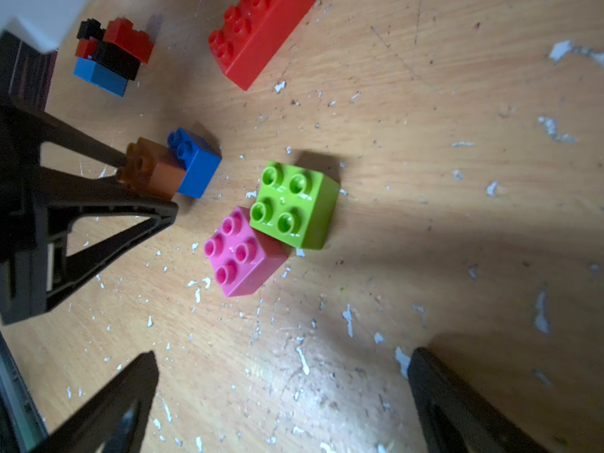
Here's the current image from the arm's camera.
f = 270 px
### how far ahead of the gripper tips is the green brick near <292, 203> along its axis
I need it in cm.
4.3 cm or so.

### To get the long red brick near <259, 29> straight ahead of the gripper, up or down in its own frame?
Move up.

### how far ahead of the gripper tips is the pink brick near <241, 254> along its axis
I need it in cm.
4.3 cm or so.

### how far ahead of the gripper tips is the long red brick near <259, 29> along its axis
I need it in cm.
11.4 cm or so.

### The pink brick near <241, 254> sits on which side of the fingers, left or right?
Hmm, left.

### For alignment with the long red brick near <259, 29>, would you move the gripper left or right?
I'd say left.

